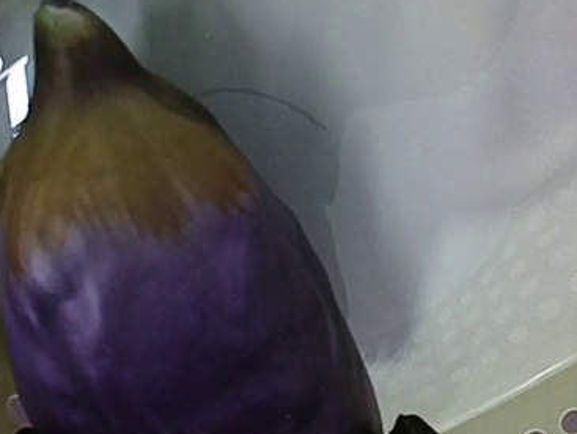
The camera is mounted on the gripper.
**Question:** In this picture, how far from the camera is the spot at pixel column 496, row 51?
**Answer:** roughly 98 mm

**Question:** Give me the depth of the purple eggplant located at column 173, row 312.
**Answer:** roughly 66 mm

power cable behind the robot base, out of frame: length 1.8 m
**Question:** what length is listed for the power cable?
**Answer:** The power cable is listed as 1.8 m long.

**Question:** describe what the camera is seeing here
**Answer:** A close-up of a purple eggplant with a brownish-green top, against a pale, shiny, translucent-looking surface with a dotted texture on the right.

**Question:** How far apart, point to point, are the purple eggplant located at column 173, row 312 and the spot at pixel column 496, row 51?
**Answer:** roughly 79 mm

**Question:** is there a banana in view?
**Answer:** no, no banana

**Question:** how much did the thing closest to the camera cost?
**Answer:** can't tell from the photo

